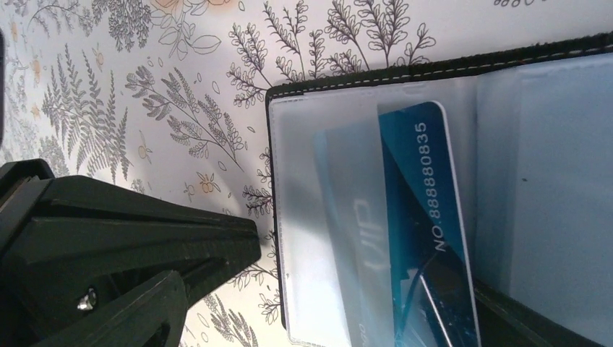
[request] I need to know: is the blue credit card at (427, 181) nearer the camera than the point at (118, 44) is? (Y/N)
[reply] Y
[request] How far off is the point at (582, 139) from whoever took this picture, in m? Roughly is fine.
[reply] 0.07 metres
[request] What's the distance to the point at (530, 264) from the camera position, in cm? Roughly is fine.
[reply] 8 centimetres
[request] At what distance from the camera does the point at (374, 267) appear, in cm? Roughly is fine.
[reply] 9 centimetres
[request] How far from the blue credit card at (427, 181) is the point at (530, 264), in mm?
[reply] 39 millimetres
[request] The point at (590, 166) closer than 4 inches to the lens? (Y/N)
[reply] Y
